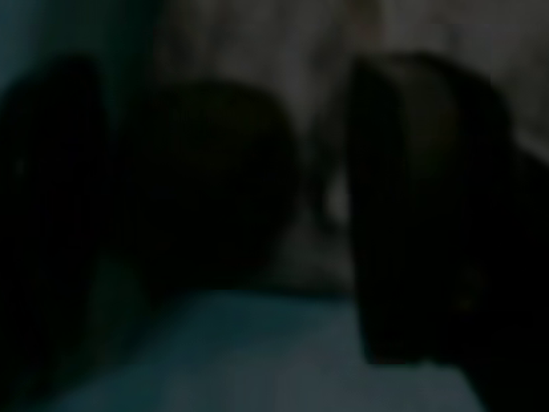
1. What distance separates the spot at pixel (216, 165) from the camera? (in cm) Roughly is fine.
12cm
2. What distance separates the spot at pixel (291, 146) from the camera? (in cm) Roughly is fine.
12cm
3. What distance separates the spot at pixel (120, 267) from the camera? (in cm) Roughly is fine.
11cm
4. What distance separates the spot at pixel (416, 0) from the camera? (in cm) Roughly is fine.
13cm
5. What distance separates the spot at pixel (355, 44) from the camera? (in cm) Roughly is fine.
13cm
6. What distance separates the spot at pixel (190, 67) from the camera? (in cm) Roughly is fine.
12cm
